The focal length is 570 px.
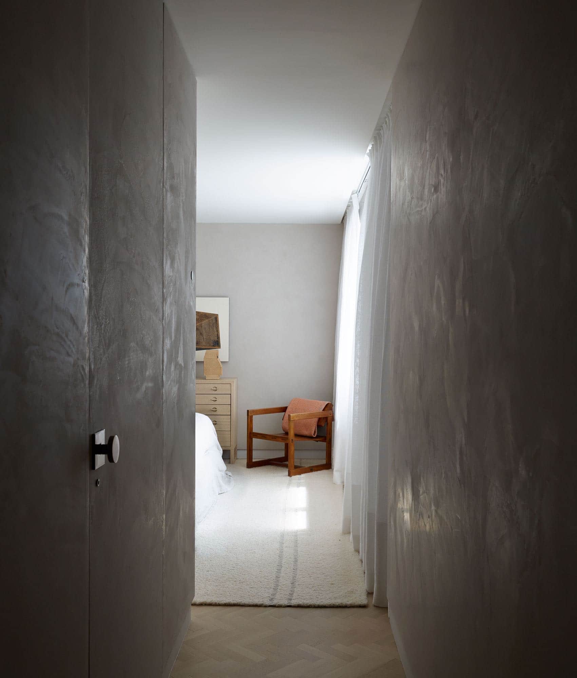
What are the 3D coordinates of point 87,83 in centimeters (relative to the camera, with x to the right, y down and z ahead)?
(-46, -58, 129)

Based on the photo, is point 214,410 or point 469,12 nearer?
point 469,12

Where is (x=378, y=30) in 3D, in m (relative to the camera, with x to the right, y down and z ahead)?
(0.35, -1.21, 2.21)

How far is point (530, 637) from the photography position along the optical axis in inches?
39.8

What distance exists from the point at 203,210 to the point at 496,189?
4.66 meters

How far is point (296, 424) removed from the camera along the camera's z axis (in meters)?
5.72

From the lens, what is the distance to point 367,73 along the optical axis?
2582mm

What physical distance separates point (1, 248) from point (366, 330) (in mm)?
2653

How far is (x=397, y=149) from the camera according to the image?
254 centimetres

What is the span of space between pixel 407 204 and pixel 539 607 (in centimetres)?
162

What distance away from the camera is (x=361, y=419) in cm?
344

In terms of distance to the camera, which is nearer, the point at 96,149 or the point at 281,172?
the point at 96,149

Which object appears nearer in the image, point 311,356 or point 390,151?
point 390,151

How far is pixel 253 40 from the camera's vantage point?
90.4 inches

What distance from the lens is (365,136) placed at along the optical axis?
3.41 meters

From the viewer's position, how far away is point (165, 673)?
205cm

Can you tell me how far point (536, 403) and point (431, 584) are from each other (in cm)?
104

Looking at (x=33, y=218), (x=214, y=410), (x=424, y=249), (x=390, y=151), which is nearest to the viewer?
(x=33, y=218)

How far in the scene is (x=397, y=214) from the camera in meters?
2.51

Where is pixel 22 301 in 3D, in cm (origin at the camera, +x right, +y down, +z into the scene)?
(-46, -7, 98)

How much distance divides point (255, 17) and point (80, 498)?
1830 mm

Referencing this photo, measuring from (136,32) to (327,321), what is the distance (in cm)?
473

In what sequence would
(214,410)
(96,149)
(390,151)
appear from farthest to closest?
(214,410)
(390,151)
(96,149)
